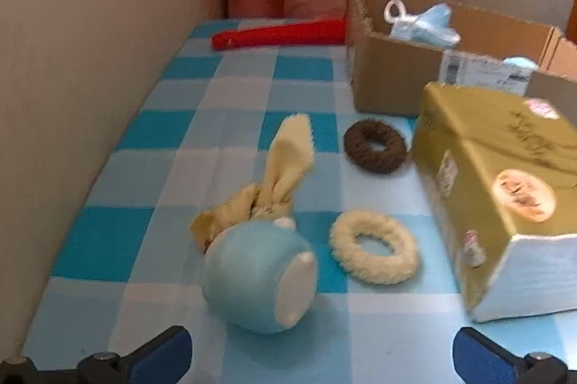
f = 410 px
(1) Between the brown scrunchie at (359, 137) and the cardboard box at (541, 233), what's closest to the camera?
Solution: The cardboard box.
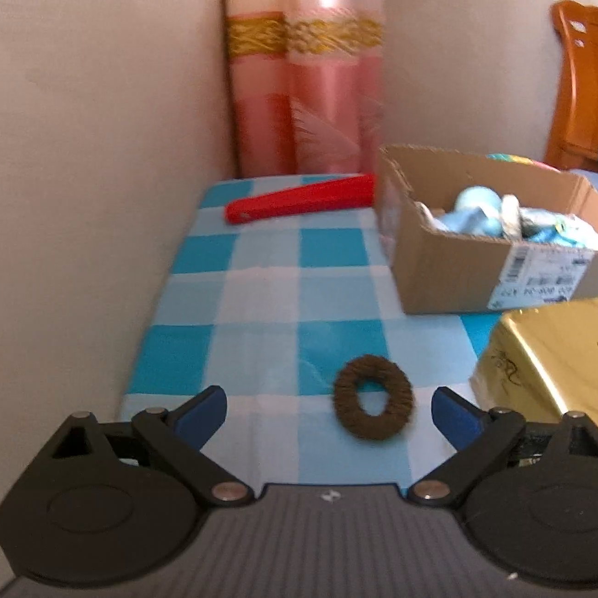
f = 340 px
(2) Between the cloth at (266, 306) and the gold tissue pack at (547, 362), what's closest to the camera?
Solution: The gold tissue pack.
